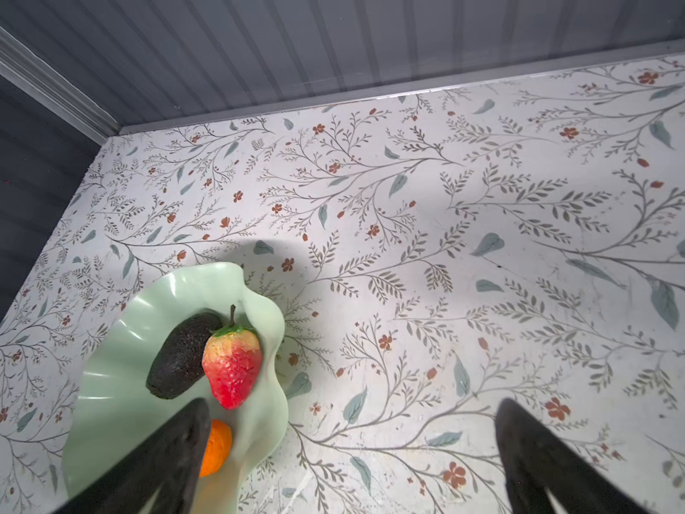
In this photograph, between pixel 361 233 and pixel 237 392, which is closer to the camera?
pixel 237 392

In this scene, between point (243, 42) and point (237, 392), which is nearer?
point (237, 392)

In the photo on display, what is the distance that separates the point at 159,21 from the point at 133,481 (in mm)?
547

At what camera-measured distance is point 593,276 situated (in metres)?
0.234

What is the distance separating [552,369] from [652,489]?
0.079 metres

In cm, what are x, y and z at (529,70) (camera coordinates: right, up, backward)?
(22.6, 21.1, -33.4)

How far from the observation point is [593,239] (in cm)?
24.3

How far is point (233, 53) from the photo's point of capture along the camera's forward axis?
1.434ft

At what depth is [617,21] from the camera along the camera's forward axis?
301mm

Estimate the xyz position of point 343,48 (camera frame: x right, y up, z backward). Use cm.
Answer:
(0.2, 27.1, -39.4)

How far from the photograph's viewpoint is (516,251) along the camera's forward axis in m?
0.262

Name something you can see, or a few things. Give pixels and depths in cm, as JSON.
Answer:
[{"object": "red strawberry", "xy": [232, 364], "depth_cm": 26.7}, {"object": "dark avocado", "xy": [184, 356], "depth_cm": 28.7}]

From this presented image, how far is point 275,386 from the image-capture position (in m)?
0.226

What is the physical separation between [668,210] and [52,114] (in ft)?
3.063

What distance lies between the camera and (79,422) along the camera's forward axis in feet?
0.939

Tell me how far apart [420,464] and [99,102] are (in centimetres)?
80.1

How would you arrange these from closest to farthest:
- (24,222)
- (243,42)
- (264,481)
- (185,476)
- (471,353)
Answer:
1. (185,476)
2. (471,353)
3. (264,481)
4. (243,42)
5. (24,222)

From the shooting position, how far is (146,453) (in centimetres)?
7.1
